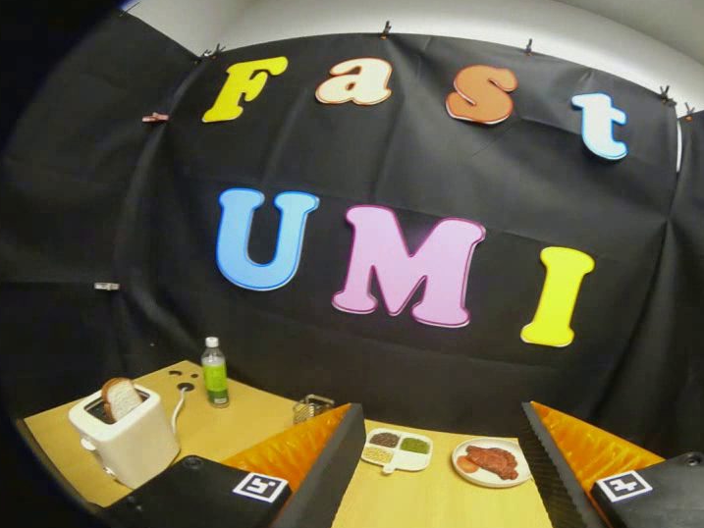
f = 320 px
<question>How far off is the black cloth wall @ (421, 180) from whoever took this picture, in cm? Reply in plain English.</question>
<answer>Maybe 77.3 cm.</answer>
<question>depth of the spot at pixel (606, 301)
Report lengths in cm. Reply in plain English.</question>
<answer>The camera is 63.8 cm from the spot at pixel (606, 301).</answer>
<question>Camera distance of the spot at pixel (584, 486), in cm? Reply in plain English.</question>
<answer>Approximately 5.0 cm.</answer>
